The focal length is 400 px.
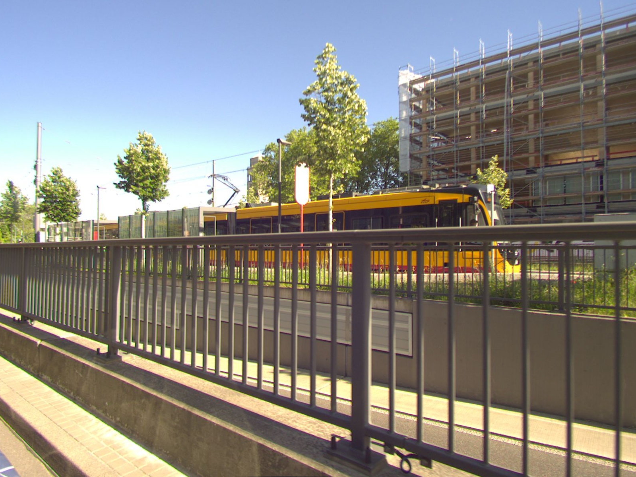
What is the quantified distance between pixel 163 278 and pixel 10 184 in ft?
79.1

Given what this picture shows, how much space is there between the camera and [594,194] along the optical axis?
121 feet

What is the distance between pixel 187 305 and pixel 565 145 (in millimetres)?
44495

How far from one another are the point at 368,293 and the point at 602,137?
127ft

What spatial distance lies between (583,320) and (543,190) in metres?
38.3

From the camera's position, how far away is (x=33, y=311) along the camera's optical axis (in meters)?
20.5

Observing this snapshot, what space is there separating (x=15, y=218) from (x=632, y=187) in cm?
4989

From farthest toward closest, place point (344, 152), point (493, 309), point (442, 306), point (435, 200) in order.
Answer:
1. point (435, 200)
2. point (344, 152)
3. point (442, 306)
4. point (493, 309)

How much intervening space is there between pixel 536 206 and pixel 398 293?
123 feet

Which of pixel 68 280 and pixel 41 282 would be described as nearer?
pixel 68 280

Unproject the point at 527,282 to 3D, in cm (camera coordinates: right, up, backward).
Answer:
(441, -90, -877)

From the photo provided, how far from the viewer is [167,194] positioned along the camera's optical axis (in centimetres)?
1673

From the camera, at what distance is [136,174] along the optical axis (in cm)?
1578

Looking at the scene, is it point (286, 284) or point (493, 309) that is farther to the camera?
point (286, 284)

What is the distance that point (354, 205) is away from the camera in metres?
16.0

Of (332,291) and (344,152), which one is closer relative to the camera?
(332,291)

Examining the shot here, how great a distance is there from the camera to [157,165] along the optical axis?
16.3 metres

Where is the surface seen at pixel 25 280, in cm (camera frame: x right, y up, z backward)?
(-367, -51, -471)

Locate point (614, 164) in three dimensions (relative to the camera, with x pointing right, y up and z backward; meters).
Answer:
(25.66, 6.23, -36.58)

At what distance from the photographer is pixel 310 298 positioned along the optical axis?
905cm

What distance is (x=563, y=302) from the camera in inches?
258

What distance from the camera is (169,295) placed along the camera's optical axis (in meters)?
12.4

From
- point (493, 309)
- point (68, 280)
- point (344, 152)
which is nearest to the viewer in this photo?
point (68, 280)
